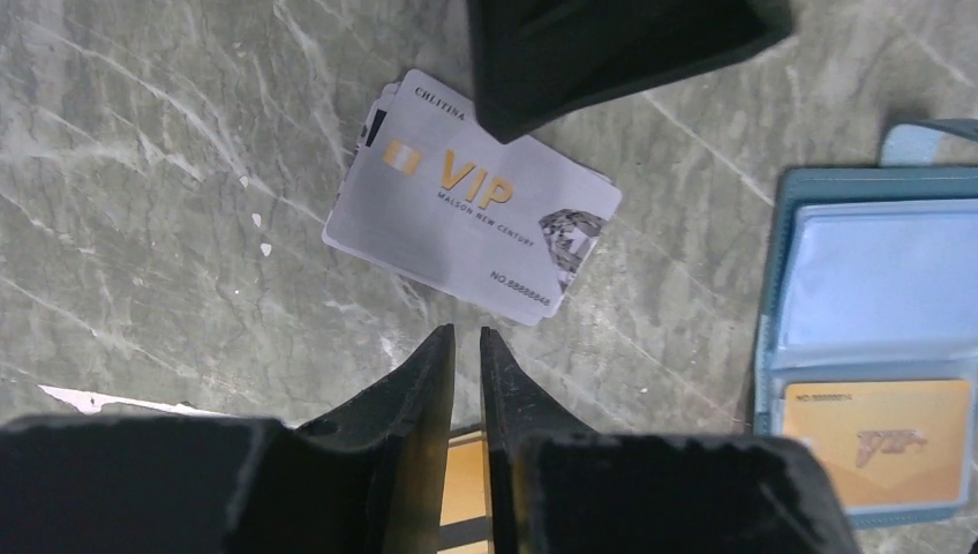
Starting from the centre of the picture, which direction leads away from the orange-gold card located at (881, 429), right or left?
Left

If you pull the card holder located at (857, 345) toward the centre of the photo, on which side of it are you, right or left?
Left

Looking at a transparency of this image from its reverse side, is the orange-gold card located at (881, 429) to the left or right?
Left

